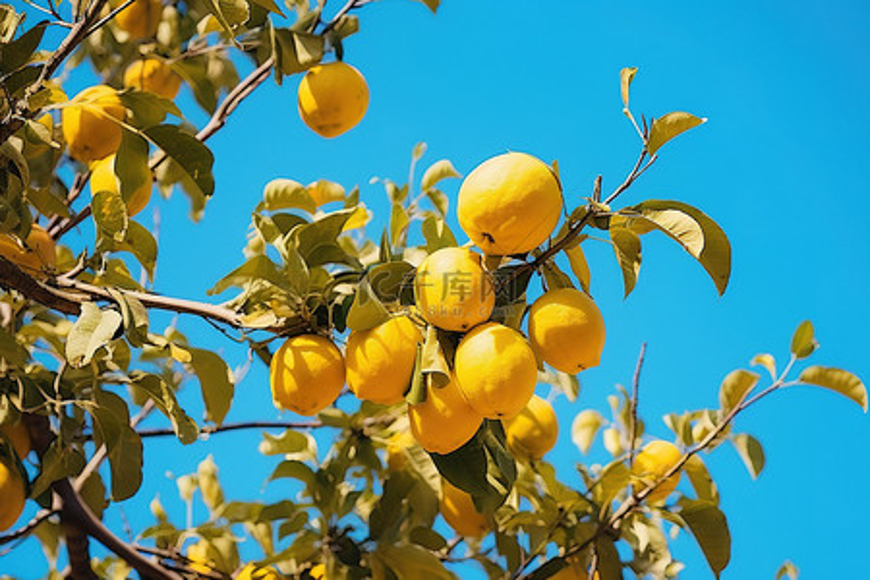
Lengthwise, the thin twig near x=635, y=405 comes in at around 11.0 centimeters.
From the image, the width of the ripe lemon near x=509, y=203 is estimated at 6.8 centimeters.
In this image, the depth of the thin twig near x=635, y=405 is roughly 134.2 centimeters.
